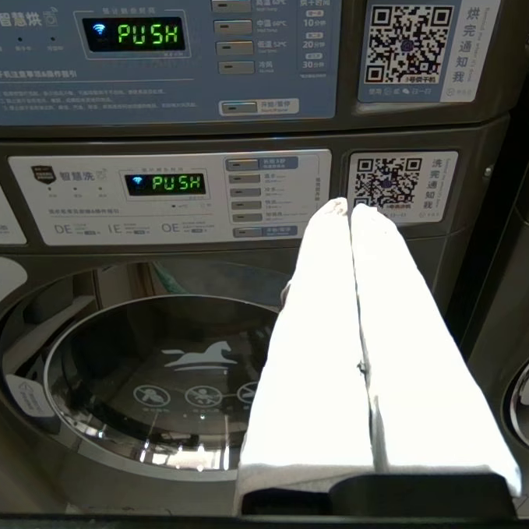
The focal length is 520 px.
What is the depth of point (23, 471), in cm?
98.1
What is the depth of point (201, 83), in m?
0.40
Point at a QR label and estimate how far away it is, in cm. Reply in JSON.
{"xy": [410, 27], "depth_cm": 39.1}
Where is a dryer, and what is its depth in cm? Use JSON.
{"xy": [99, 126], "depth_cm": 42.4}
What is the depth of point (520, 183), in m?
0.57
